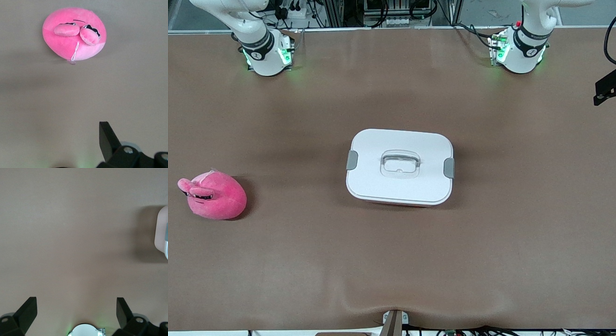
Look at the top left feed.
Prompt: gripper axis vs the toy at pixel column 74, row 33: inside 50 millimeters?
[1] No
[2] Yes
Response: 1

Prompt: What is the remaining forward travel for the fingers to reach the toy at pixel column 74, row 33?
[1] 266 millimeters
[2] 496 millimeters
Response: 1

